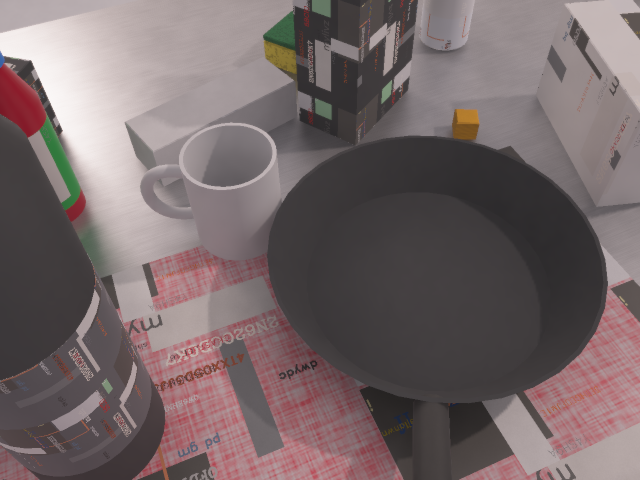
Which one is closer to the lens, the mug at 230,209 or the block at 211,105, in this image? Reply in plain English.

Checking the mug at 230,209 against the block at 211,105, the one with less depth is the mug.

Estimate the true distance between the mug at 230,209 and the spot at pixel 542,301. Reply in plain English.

The segment joining the mug at 230,209 and the spot at pixel 542,301 has a length of 24.2 centimetres.

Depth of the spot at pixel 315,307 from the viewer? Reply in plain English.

Seen from the camera, the spot at pixel 315,307 lies at a depth of 45.9 centimetres.

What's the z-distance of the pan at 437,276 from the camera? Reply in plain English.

Relative to the camera, the pan at 437,276 sits at a depth of 47.5 centimetres.

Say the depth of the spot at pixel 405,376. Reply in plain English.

From the lens, the spot at pixel 405,376 is about 42.2 centimetres away.

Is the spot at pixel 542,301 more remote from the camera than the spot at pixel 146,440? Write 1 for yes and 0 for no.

1

